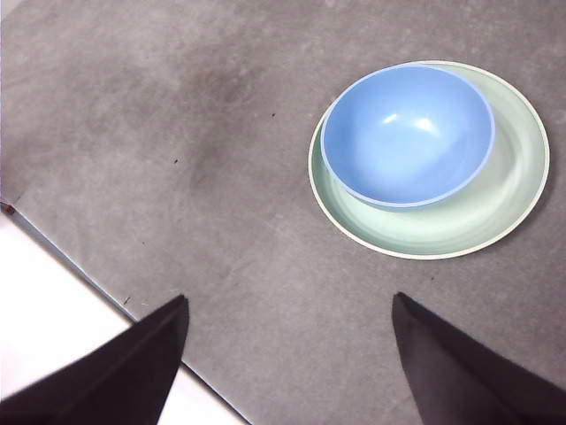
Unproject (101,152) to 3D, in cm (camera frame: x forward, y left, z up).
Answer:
(48.3, 22.8, 7.1)

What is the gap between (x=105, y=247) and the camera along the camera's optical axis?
427 millimetres

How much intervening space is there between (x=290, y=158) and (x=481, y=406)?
0.352 m

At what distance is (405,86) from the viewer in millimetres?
371

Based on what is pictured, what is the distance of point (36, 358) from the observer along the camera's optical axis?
15.40 inches

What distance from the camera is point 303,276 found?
14.16 inches

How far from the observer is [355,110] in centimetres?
37.8

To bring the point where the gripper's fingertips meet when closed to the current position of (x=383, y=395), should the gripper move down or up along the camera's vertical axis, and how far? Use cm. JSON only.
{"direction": "down", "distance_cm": 11.1}

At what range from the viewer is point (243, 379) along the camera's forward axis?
0.337 m

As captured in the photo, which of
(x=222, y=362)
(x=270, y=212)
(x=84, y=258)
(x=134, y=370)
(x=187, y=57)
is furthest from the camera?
(x=187, y=57)

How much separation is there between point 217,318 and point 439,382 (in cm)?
29.7

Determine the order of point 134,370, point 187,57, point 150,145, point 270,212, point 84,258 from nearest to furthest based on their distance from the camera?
point 134,370, point 270,212, point 84,258, point 150,145, point 187,57

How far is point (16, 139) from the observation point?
53.2 cm

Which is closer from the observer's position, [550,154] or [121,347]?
[121,347]

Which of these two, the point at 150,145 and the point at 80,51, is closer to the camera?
the point at 150,145

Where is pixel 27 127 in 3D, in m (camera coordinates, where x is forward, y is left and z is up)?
(0.536, 0.351, 0.113)

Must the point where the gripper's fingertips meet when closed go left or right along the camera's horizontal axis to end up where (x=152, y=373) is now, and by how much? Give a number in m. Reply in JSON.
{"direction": "left", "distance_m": 0.034}

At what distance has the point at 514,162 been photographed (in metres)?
0.349

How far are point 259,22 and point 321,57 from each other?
107mm

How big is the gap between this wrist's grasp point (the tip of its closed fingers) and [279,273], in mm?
245

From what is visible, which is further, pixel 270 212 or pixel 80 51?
pixel 80 51

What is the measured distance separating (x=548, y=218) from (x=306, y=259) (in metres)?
0.204

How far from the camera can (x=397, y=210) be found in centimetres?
34.2

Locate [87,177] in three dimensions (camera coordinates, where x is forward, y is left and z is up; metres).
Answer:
(0.473, 0.239, 0.040)

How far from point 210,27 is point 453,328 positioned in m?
0.521

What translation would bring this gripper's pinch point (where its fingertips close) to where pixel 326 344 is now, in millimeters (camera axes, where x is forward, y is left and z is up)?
(208, -29, -81)

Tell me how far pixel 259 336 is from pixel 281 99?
255 millimetres
